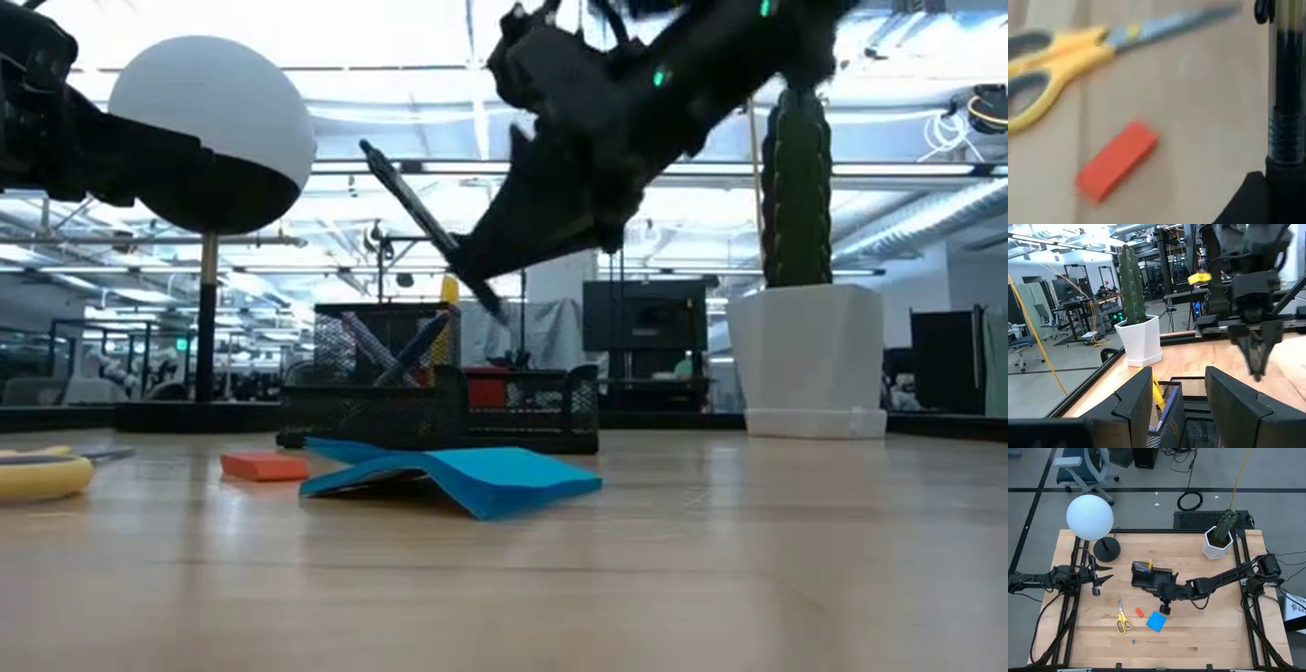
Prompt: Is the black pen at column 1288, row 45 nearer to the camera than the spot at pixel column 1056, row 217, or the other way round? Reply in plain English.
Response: It's the black pen at column 1288, row 45.

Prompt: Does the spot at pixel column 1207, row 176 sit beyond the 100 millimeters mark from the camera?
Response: yes

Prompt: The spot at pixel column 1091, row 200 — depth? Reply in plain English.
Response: 222 millimeters or so.

